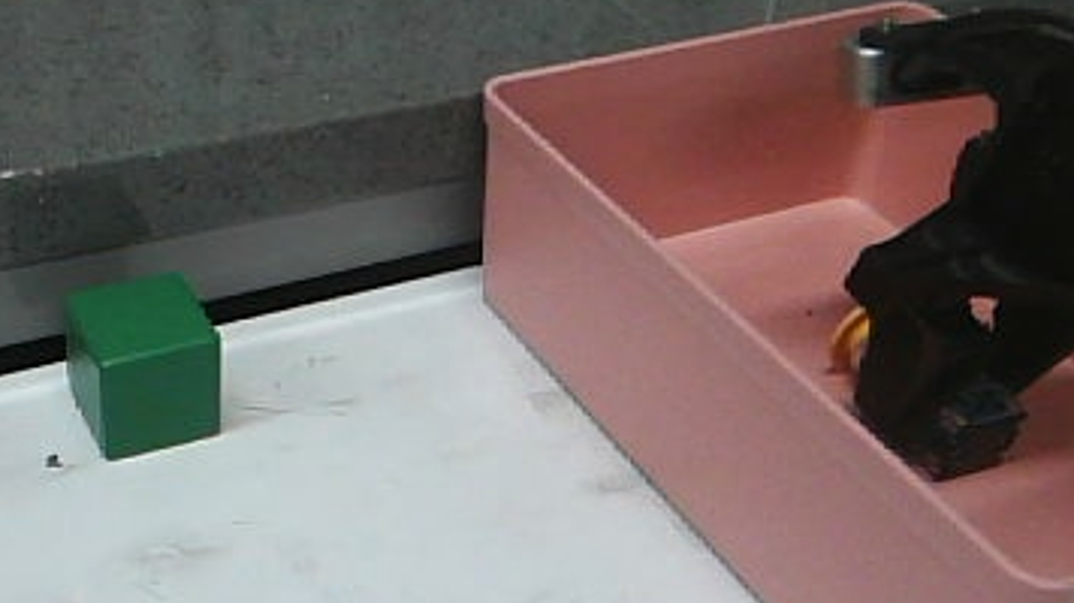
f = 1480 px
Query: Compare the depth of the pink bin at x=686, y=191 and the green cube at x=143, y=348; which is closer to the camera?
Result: The green cube
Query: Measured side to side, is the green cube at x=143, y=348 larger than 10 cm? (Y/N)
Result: N
